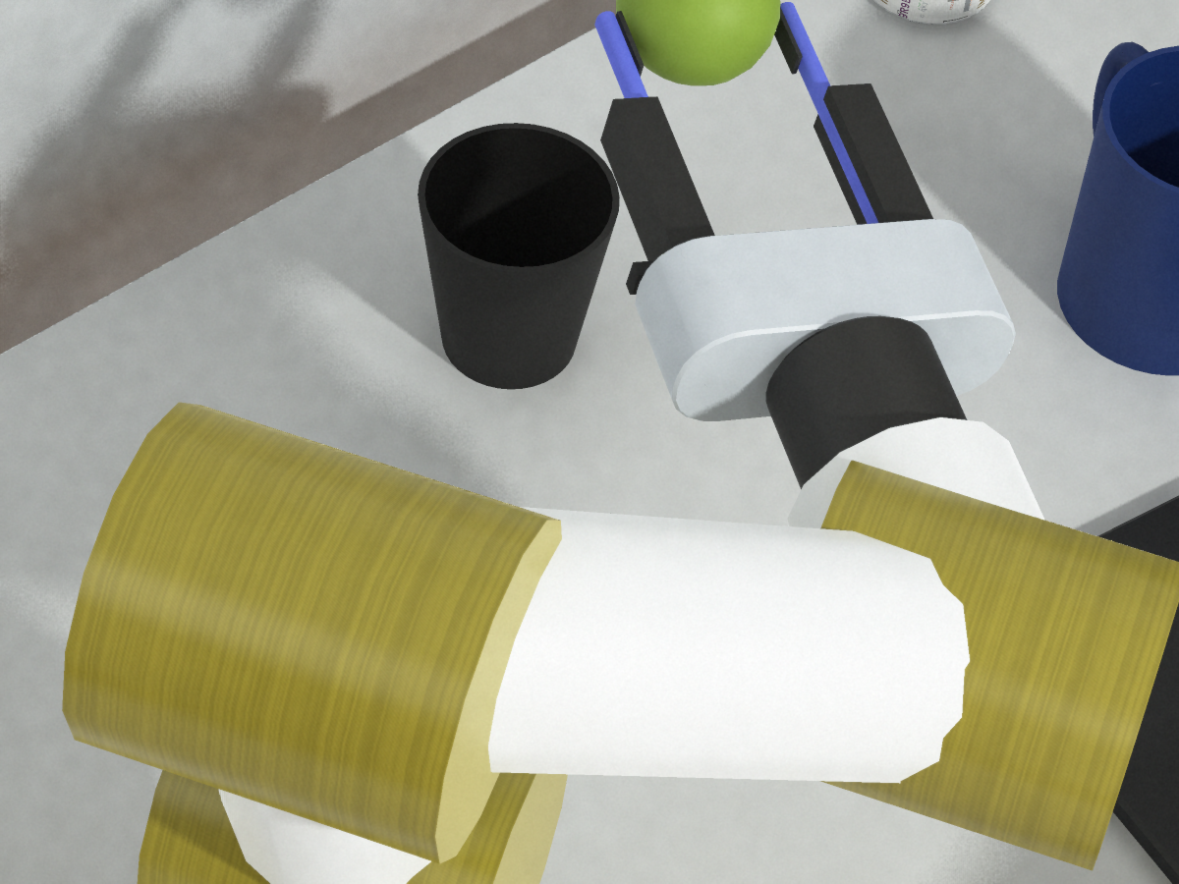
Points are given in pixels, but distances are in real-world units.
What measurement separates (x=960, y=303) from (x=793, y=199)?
1.273ft

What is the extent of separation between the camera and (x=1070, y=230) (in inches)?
60.02

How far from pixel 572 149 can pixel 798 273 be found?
29.8 cm

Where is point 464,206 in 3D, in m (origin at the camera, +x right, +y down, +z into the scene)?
(-0.054, -0.101, 1.483)

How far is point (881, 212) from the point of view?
48.58 inches

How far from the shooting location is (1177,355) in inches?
59.46

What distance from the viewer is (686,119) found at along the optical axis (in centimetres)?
160.0

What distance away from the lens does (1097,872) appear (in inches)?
53.52

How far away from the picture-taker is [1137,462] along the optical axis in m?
1.490

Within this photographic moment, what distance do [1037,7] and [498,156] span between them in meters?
0.326

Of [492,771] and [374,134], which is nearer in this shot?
[492,771]

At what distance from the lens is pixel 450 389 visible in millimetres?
1491

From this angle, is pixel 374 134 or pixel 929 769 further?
pixel 374 134

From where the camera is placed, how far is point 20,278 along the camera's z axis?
5.105 ft

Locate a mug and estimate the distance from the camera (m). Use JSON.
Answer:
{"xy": [1129, 216], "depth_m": 1.460}

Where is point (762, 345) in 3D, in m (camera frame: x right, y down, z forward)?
(0.058, -0.033, 1.168)

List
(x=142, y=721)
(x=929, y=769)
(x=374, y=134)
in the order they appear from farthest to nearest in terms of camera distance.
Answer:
(x=374, y=134) → (x=929, y=769) → (x=142, y=721)

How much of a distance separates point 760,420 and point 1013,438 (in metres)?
0.109
